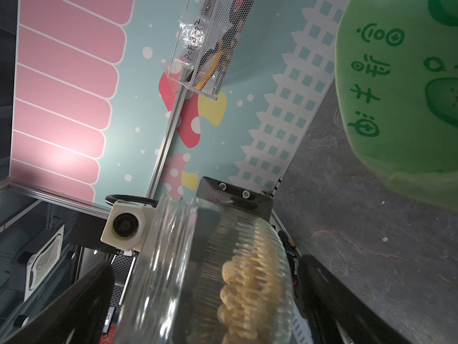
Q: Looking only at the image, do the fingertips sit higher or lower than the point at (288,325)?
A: In the image, the fingertips appear higher than the point at (288,325).
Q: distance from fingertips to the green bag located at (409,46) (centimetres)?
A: 24.7 centimetres from the fingertips.
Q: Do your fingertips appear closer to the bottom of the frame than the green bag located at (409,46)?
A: Yes.
